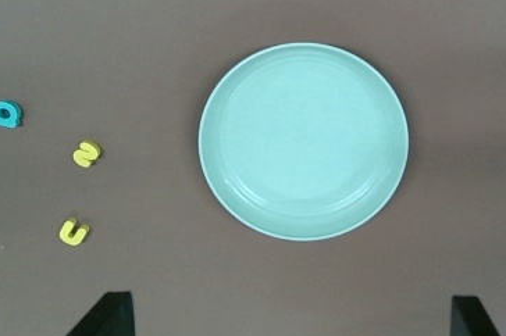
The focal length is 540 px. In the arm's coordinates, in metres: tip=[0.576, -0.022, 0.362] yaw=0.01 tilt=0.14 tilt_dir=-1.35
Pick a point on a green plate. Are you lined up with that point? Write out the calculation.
Green plate: pixel (303, 140)
Going straight down, the gripper lands at: (306, 81)
Offset right in the image ~ -0.004 m
Offset up in the image ~ -0.060 m
Image right, in the arm's axes = (cos(yaw), sin(yaw)) = (cos(0.01), sin(0.01)) = (1.000, 0.010)
Image up, in the arm's axes = (-sin(yaw), cos(yaw)) = (-0.010, 1.000)
Move = offset right * image right + offset up * image up = -0.004 * (1.000, 0.010) + (-0.060) * (-0.010, 1.000) = (-0.003, -0.060) m
Goal = tip + move = (0.576, -0.022) + (-0.003, -0.060) = (0.573, -0.082) m
Distance to move = sqrt((-0.003)**2 + (-0.060)**2) = 0.060 m
Lined up (within 0.02 m)? 0.060 >= 0.02, so no
